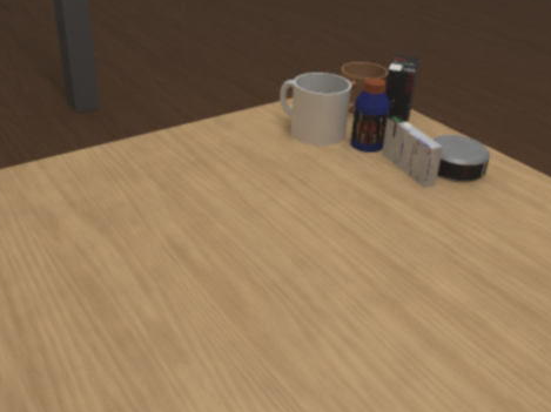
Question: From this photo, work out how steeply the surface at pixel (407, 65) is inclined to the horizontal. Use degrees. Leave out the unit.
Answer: 0

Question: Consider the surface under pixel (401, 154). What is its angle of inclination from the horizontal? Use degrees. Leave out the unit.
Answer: 90

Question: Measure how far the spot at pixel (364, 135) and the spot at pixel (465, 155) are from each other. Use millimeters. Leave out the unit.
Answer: 145

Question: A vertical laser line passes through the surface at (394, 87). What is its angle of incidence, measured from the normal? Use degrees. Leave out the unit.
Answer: 90

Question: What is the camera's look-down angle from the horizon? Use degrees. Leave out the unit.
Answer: 34

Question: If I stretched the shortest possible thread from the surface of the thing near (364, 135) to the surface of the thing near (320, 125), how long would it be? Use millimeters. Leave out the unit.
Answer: 12

